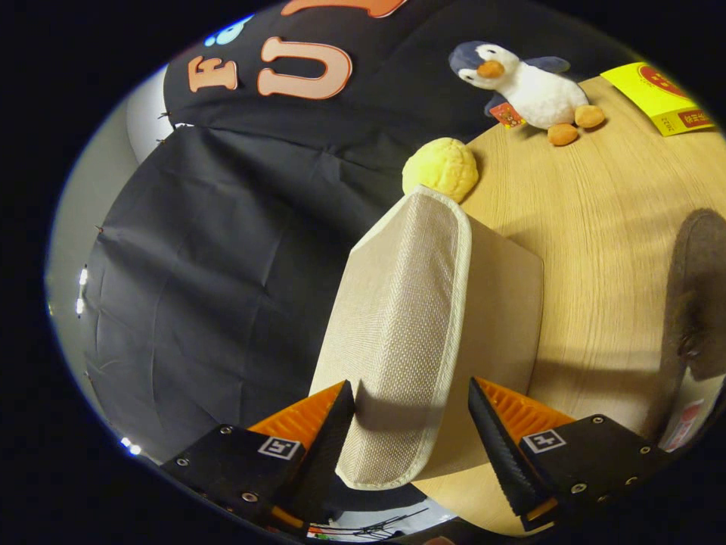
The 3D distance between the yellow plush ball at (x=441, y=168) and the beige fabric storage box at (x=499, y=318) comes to 0.322 meters.
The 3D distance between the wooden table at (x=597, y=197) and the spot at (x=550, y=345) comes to 0.201 meters.
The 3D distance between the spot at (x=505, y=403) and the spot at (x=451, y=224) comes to 0.144 meters.
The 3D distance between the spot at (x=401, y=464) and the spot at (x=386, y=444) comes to 0.021 meters.
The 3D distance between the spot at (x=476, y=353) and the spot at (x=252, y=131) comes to 1.125 meters.
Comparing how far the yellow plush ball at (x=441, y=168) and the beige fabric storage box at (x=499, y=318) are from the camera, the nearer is the beige fabric storage box.
